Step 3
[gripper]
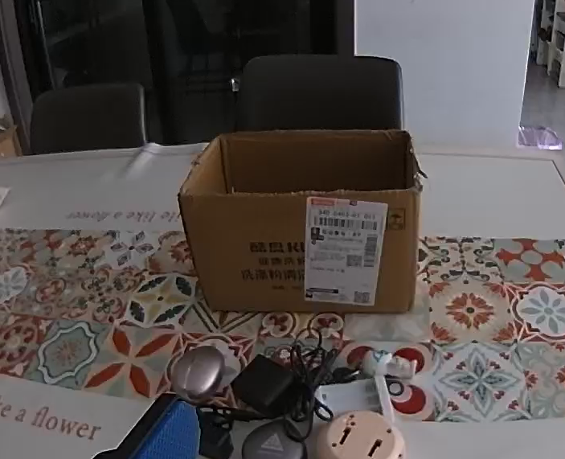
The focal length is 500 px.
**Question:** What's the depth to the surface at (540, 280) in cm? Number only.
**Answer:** 52.6

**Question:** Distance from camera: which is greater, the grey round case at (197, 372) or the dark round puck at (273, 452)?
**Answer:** grey round case

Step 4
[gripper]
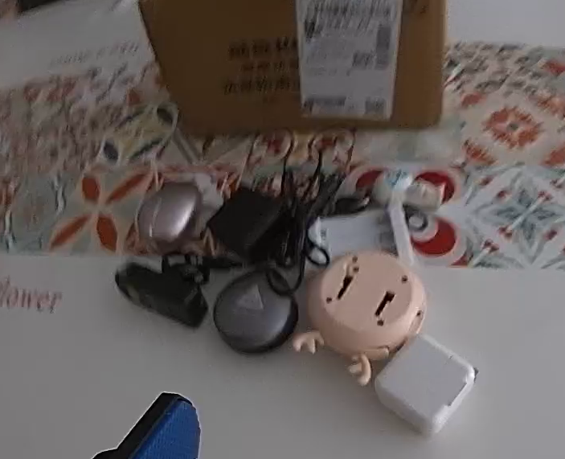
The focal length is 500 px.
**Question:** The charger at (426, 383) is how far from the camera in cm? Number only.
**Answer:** 24.6

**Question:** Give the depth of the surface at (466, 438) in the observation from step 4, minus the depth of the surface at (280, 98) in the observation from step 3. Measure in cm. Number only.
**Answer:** -81.6

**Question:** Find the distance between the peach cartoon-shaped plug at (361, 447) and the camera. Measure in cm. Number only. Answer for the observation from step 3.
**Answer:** 35.1

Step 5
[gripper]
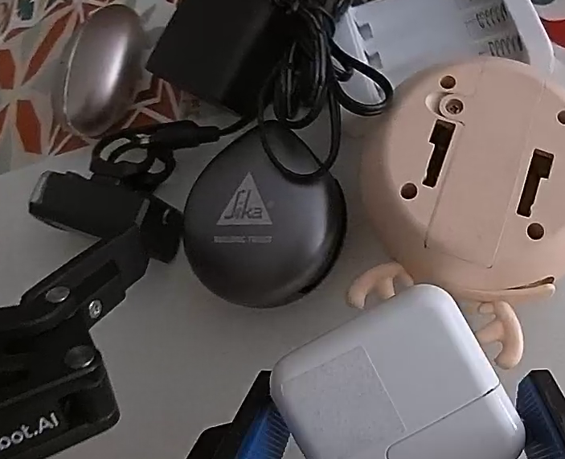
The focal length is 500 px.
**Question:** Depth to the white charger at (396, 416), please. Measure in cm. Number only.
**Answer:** 8.8

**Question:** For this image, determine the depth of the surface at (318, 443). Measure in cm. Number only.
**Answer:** 9.1

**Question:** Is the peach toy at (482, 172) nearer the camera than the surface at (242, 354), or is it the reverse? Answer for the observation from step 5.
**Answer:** peach toy at (482, 172)

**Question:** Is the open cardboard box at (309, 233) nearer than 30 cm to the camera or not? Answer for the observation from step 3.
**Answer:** no

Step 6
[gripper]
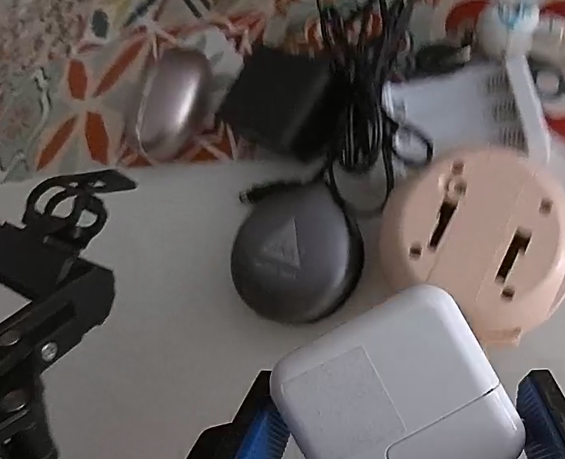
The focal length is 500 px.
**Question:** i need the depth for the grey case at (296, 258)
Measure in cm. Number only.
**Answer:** 18.4

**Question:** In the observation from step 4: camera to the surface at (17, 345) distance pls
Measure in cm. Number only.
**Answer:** 36.4

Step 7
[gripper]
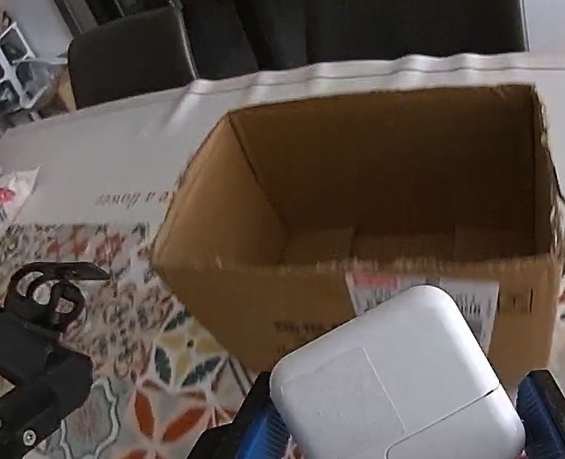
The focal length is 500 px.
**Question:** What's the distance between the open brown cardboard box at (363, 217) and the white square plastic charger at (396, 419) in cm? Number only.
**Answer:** 32.0

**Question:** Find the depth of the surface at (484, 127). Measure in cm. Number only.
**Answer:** 29.0

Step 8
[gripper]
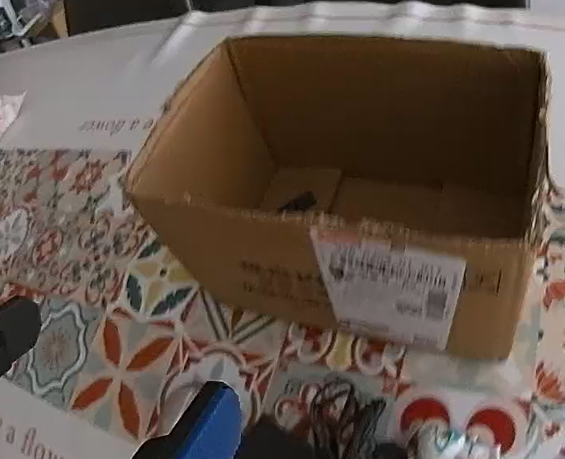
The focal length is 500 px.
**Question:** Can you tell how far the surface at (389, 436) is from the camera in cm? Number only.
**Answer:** 29.7

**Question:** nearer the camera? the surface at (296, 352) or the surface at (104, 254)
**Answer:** surface at (296, 352)

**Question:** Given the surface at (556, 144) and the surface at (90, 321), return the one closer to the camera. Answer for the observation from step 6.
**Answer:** surface at (90, 321)

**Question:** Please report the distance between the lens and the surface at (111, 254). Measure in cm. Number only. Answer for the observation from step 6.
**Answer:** 26.5

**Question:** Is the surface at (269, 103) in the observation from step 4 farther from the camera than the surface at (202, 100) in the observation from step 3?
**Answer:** no

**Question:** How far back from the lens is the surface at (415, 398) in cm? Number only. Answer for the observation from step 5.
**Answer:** 8.8

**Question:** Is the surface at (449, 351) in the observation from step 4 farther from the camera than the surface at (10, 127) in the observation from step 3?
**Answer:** no

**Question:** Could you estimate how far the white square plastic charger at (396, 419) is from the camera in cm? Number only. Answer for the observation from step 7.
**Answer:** 8.7

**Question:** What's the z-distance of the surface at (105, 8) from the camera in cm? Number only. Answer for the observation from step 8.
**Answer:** 86.4

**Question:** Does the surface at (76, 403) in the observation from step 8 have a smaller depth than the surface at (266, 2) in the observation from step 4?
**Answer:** no

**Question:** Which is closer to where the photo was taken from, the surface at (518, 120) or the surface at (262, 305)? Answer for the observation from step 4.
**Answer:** surface at (262, 305)

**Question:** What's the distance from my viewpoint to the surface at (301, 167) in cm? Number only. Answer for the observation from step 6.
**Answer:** 22.5

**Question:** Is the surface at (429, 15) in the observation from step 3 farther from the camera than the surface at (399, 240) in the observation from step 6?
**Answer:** yes

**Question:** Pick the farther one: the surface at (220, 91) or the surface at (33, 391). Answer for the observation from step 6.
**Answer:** surface at (220, 91)

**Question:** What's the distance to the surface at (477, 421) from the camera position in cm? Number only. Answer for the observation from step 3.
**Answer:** 38.8

